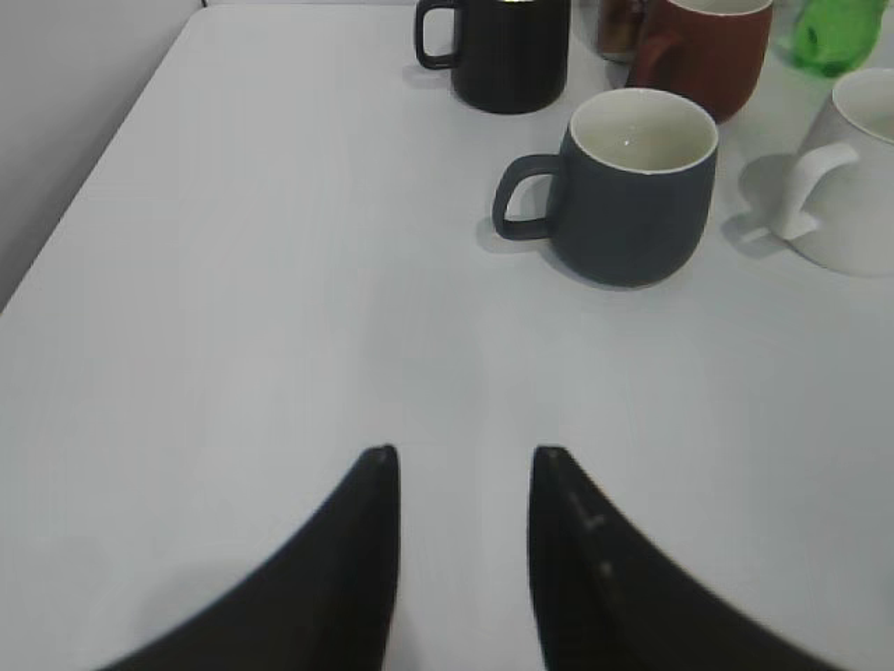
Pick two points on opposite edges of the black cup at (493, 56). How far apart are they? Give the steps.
Real size ≈ 11.0 cm
Edge pixels: (416, 56), (566, 56)
Size in the image = 566 - 416 = 150 px
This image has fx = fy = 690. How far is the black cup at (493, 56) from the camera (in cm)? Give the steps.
Distance = focal length · real size / size in the image = 690 · 11.0 / 150 = 50.6 cm
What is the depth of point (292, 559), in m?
0.082
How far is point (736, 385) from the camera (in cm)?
34.4
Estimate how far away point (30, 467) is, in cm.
31.7
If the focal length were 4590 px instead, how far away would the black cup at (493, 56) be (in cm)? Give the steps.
Distance = focal length · real size / size in the image = 4590 · 11.0 / 150 = 336.6 cm
